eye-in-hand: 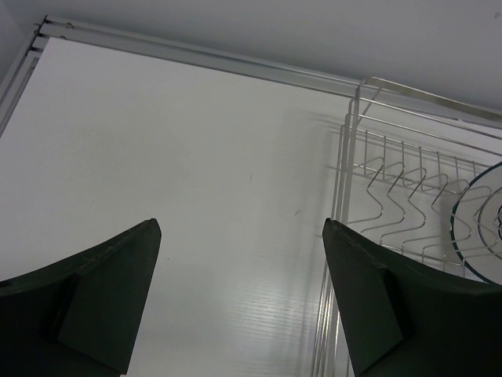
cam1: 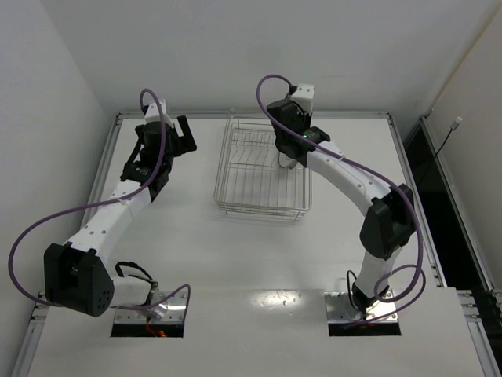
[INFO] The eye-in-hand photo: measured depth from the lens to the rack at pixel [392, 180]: 47cm
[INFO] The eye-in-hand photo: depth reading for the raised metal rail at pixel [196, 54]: 51cm
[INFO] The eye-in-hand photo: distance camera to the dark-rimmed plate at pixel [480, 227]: 42cm
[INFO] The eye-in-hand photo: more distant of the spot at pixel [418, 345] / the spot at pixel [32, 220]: The spot at pixel [32, 220]
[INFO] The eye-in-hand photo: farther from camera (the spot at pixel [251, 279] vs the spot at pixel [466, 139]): The spot at pixel [466, 139]
